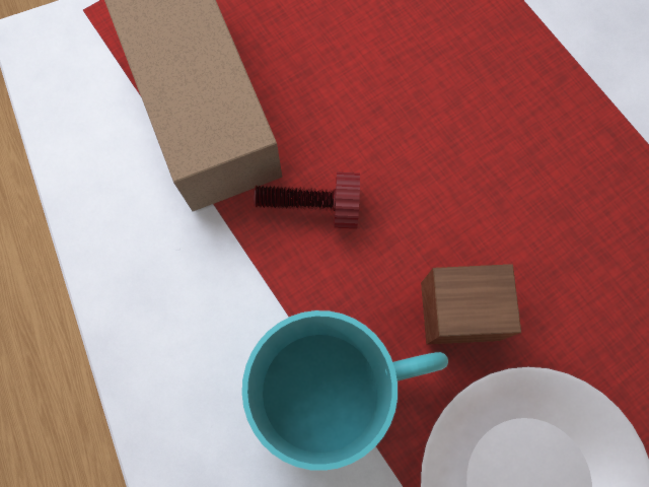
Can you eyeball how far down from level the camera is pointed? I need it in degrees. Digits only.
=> 76
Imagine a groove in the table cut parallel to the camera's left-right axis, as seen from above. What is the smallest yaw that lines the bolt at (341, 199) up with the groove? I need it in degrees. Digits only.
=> 3
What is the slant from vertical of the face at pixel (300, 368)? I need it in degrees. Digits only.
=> 90
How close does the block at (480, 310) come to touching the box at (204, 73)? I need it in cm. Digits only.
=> 12.5
